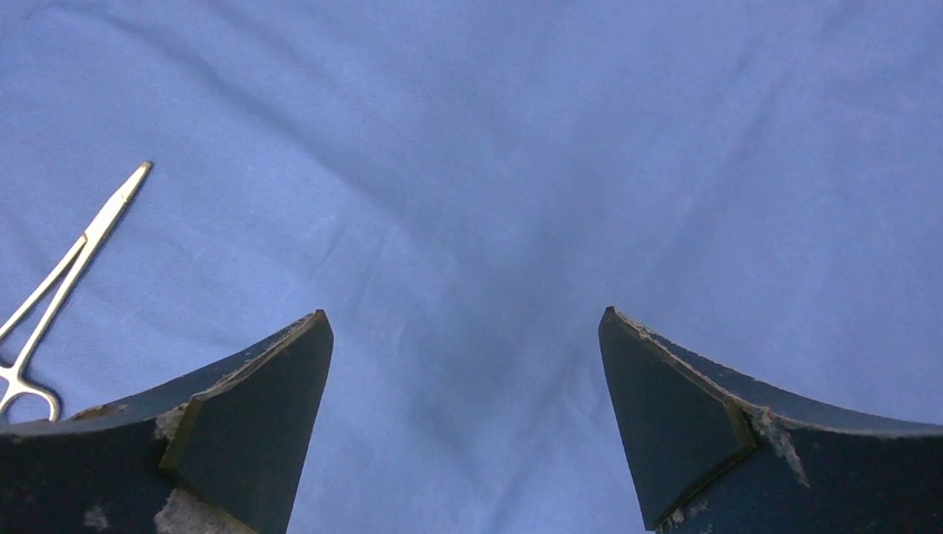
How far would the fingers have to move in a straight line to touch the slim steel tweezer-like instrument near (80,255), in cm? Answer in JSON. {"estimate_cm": 19.1}
